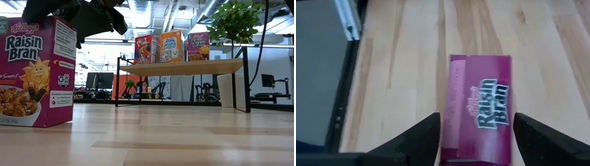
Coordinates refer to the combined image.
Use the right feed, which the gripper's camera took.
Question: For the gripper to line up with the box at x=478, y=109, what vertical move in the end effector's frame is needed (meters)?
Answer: up 0.014 m

